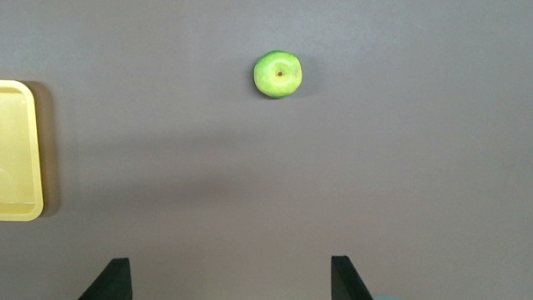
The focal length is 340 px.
Find the offset of the apple at (278,73) from the fingertip point, expressed in the gripper frame. Answer in metres. No need to be exact.

right 0.06 meters / up 0.12 meters / forward 0.41 meters

